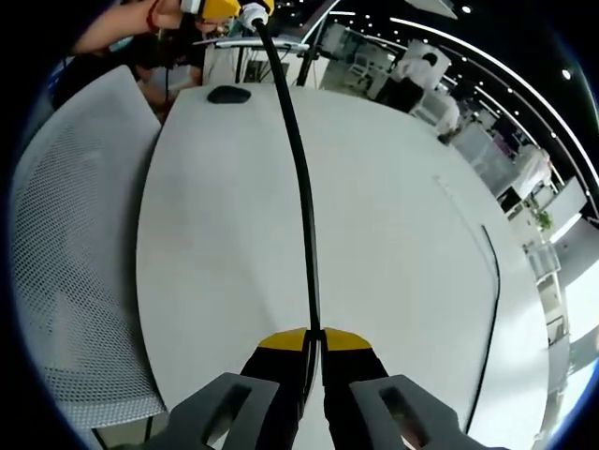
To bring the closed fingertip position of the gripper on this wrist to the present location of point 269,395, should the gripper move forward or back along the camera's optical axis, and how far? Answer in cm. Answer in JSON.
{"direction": "back", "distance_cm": 7.7}

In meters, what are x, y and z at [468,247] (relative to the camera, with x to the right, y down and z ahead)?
(0.325, 0.026, 0.306)

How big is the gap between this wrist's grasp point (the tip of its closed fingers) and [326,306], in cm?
5.3

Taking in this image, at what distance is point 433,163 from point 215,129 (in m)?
0.559

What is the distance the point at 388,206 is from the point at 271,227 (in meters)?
0.181

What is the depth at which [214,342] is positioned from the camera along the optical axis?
13.1 cm

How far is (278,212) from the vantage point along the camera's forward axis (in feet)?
0.717

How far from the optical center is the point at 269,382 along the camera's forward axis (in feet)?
0.184

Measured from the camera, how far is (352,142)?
1.188 ft

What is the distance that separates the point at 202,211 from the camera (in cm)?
19.2

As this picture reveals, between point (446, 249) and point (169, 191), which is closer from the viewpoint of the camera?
point (169, 191)

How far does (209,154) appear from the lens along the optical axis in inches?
9.47

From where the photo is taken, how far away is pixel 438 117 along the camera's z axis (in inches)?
76.63

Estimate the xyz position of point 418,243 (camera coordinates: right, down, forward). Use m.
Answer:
(0.162, 0.014, 0.260)

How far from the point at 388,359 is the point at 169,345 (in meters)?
0.204

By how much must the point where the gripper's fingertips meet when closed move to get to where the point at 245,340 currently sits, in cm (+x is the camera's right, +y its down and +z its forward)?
(-5.5, 2.6, 1.5)

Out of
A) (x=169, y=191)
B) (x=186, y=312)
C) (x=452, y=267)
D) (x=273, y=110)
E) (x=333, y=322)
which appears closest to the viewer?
(x=186, y=312)

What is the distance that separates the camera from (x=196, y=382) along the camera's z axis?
107 millimetres

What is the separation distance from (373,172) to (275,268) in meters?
0.246

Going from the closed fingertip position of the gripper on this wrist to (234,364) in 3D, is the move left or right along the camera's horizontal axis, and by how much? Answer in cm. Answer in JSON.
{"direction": "left", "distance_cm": 6.3}

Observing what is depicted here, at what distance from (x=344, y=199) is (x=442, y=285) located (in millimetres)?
190

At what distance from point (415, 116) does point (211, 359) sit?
3.184 meters

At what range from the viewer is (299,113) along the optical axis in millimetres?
378

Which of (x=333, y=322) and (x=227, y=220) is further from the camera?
(x=227, y=220)

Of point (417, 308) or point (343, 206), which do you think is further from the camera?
point (343, 206)

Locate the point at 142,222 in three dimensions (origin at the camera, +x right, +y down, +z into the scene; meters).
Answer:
(-0.182, -0.013, 0.162)

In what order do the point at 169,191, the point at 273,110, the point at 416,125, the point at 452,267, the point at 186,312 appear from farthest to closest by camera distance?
the point at 416,125, the point at 273,110, the point at 452,267, the point at 169,191, the point at 186,312
